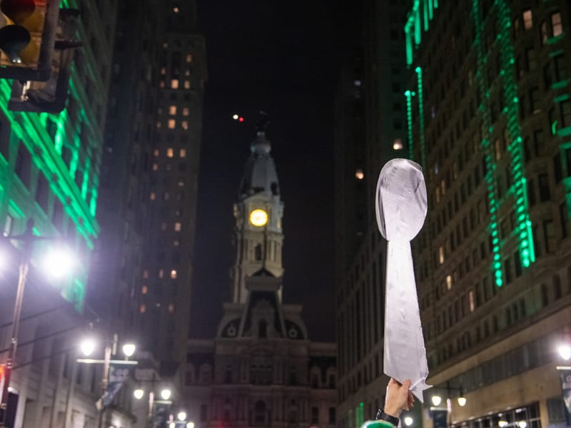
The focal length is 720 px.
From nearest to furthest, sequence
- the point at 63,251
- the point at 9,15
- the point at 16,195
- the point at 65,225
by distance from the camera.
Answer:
1. the point at 9,15
2. the point at 63,251
3. the point at 16,195
4. the point at 65,225

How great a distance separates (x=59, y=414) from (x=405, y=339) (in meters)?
48.3

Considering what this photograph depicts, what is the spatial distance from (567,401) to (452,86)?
42.6m

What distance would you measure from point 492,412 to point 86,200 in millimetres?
35338

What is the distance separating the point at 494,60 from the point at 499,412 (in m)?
26.9

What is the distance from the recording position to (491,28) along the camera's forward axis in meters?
57.2

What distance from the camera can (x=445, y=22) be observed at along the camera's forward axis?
72.3 m

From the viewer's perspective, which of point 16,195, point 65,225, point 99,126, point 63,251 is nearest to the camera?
point 63,251

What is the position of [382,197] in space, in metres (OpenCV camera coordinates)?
(0.76, -0.13, 5.64)

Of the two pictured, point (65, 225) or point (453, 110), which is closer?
point (65, 225)

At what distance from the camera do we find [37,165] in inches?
1657

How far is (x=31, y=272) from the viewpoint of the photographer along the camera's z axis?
37.8m

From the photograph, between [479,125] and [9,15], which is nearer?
[9,15]

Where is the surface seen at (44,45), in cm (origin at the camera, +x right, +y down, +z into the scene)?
(-217, -152, 646)

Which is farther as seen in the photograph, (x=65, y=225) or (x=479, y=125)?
(x=479, y=125)

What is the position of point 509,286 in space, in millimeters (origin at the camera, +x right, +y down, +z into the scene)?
(16172, 5220, 51831)

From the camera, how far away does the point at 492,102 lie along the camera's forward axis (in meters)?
56.5

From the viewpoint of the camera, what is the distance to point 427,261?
75888 millimetres

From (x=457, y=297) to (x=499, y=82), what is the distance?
2049 centimetres

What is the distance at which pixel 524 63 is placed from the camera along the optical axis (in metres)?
50.0

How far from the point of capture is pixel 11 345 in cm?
2121

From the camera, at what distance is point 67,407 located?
4902 cm

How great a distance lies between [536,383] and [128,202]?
156 ft
